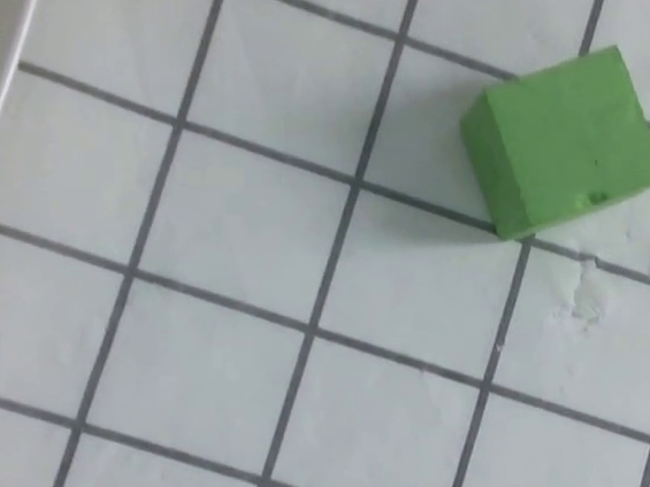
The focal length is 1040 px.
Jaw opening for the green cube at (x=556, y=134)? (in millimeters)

44 mm.

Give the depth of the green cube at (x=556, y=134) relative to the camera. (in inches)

9.8 in.

